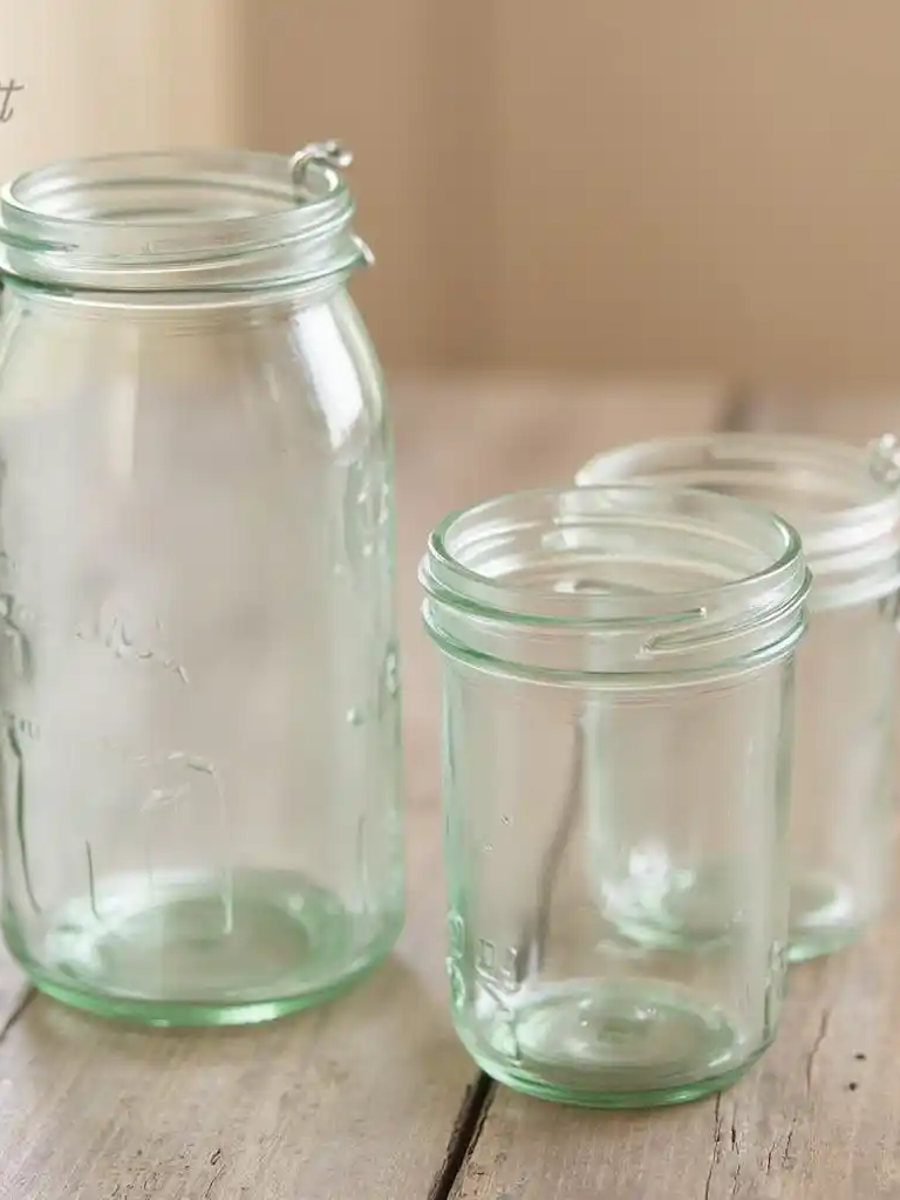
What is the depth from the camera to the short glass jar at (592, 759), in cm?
86.8
